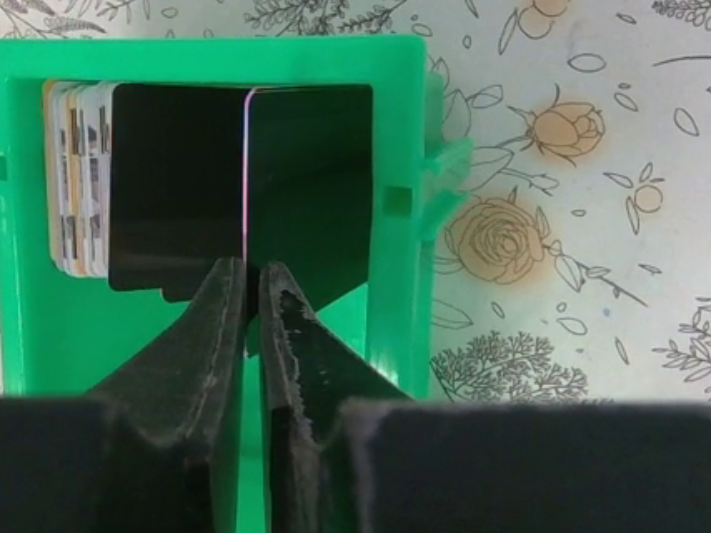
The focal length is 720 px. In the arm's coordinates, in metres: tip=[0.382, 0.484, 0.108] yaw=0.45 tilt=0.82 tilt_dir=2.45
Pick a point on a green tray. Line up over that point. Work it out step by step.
Green tray: at (75, 325)
Spot straight below the gripper: (377, 201)
Gap right in the image ≈ -0.074 m
Gap up in the image ≈ -0.032 m
Image right, in the arm's axes = (cos(yaw), sin(yaw)) = (cos(0.45), sin(0.45)) = (0.900, 0.435)
Image up, in the arm's axes = (-sin(yaw), cos(yaw)) = (-0.435, 0.900)
Move = gap right × image right + gap up × image up = -0.074 × (0.900, 0.435) + (-0.032) × (-0.435, 0.900) = (-0.053, -0.061) m
Goal = tip + move = (0.382, 0.484) + (-0.053, -0.061) = (0.329, 0.423) m
Distance to move = √((-0.053)² + (-0.061)²) = 0.081 m
Lined up already (within 0.02 m)? 0.081 ≥ 0.02, so no
